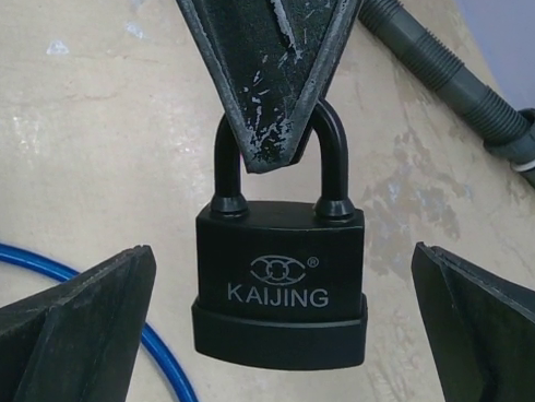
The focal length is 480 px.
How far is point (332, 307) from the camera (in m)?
0.144
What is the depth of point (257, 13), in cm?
12.8
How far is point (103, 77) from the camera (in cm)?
40.9
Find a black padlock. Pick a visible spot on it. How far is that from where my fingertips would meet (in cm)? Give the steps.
Where the fingertips would meet: at (282, 268), depth ≈ 14.6 cm
Black padlock: at (280, 309), depth ≈ 14.4 cm
Forward = object depth − fingertip depth = 14.4 − 14.6 = -0.2 cm
Right of the fingertips ≈ -0.1 cm
Down from the fingertips ≈ 1.2 cm
Total distance = √(forward² + right² + down²) = √((-0.2)² + (-0.1)² + 1.2²) = 1.2 cm
